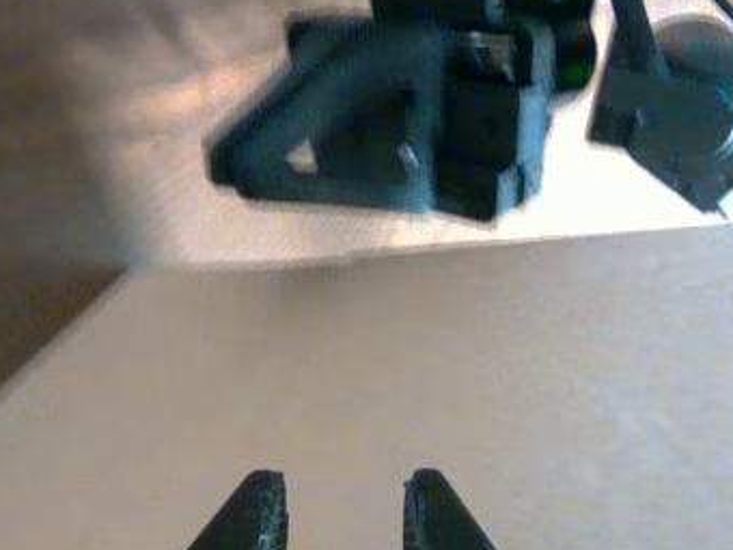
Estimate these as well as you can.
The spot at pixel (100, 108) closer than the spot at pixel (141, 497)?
No.

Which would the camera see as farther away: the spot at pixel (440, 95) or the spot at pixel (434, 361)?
spot at pixel (440, 95)

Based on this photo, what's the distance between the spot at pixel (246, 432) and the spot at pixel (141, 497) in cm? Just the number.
3.0

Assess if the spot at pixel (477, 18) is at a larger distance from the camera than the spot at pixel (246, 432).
Yes.

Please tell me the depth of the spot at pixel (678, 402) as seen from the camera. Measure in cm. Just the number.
15.2

